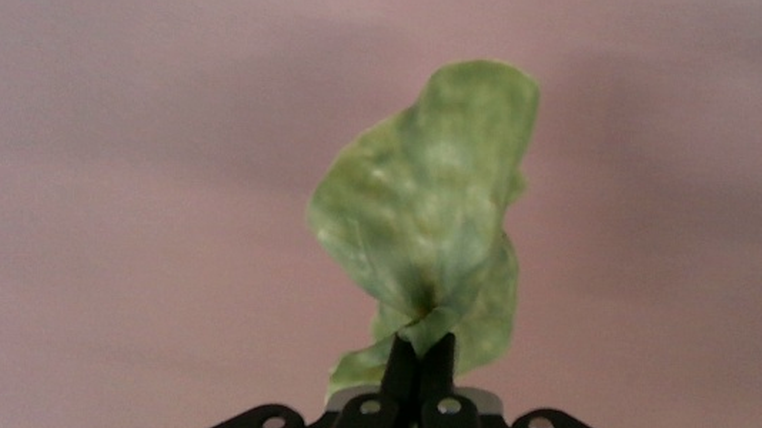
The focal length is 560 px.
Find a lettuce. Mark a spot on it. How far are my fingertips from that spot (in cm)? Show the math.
Where the fingertips would meet: pixel (423, 380), depth ≈ 16.4 cm
Lettuce: pixel (407, 207), depth ≈ 14.3 cm
Forward = object depth − fingertip depth = 14.3 − 16.4 = -2.1 cm
Right of the fingertips ≈ -0.3 cm
Down from the fingertips ≈ -5.3 cm
Straight-line distance = √(forward² + right² + down²) = √((-2.1)² + (-0.3)² + (-5.3)²) = 5.7 cm
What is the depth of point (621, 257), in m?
0.338
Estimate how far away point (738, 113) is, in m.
0.298
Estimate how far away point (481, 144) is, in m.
0.147
